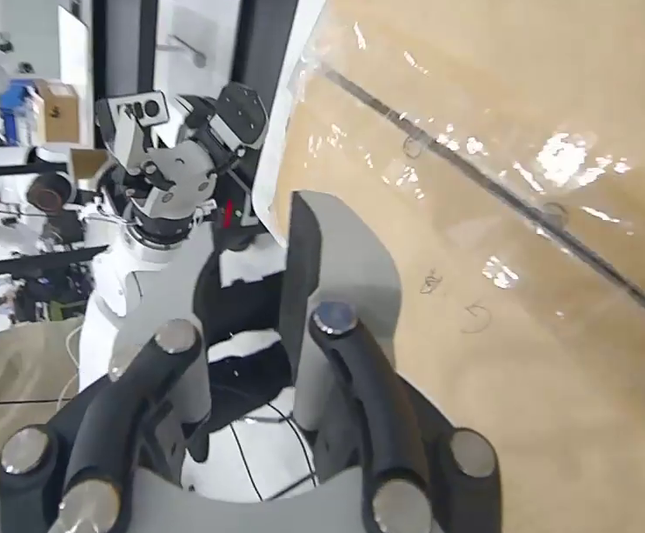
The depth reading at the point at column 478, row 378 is 19.5 cm.
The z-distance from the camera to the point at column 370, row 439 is 7.0 cm.
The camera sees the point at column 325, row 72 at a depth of 22.2 cm.
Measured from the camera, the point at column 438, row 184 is 18.4 cm away.
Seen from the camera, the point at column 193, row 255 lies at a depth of 10.5 cm.
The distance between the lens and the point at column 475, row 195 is 17.3 cm.
